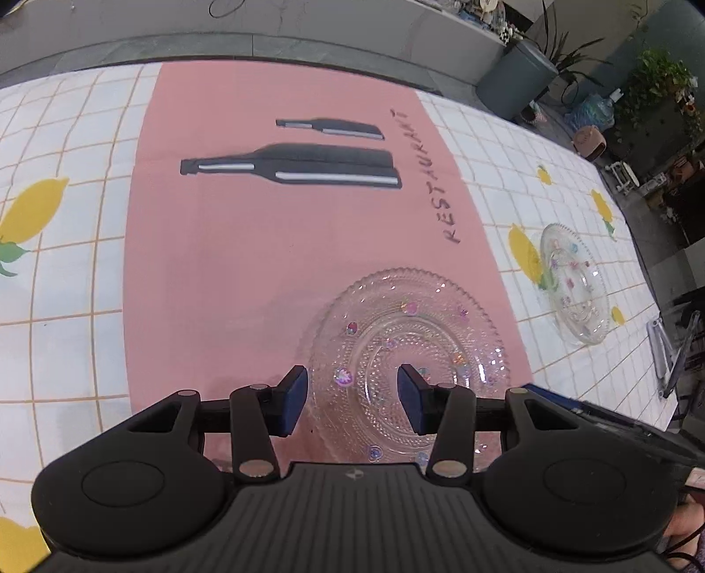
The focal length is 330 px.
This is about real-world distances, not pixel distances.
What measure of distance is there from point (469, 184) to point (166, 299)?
28.5 centimetres

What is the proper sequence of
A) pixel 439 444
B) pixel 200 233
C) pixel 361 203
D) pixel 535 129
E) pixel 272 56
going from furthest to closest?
pixel 535 129 → pixel 272 56 → pixel 361 203 → pixel 200 233 → pixel 439 444

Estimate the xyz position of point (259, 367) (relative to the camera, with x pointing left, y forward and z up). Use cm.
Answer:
(5.1, 17.3, -4.0)

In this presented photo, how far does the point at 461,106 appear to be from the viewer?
14.64 inches

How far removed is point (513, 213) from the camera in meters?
0.318

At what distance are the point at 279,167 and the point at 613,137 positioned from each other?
8.970 ft

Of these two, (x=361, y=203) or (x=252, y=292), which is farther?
(x=361, y=203)

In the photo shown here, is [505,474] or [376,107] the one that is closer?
[505,474]

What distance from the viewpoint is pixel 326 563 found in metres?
0.037

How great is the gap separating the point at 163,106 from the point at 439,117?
0.292 metres

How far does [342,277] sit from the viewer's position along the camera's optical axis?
21.2 cm

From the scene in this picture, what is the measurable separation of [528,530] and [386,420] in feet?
0.510

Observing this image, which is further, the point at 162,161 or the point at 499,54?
the point at 499,54

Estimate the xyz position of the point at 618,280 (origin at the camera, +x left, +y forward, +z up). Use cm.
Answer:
(-42.2, 39.6, 2.2)

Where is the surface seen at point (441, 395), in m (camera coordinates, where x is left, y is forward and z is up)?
(-0.029, 0.103, -0.033)

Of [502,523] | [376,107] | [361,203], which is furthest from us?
[376,107]

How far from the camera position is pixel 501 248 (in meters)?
0.287

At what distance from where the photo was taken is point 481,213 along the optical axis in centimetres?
29.4

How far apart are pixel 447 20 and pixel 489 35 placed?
244mm

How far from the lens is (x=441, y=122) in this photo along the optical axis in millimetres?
331

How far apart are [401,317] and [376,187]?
0.107m

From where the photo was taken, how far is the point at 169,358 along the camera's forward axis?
0.156 m

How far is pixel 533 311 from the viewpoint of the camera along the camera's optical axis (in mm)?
276
